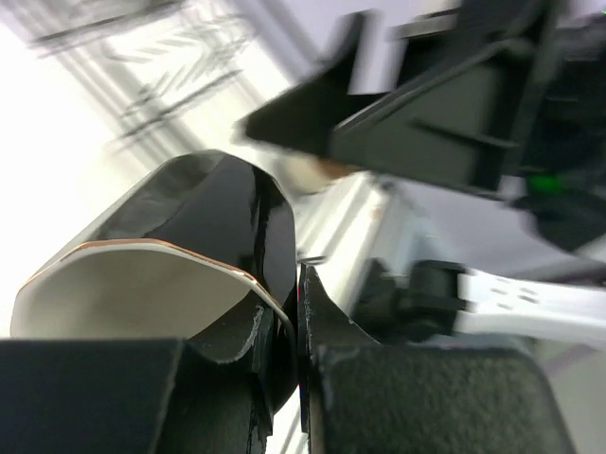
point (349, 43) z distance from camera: 23 centimeters
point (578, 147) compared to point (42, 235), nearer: Point (578, 147)
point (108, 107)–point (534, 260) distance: 75 centimeters
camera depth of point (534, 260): 71 centimeters
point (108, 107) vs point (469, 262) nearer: Point (108, 107)
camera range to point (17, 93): 32 centimeters
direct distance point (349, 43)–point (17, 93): 30 centimeters
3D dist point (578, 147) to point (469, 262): 58 centimeters
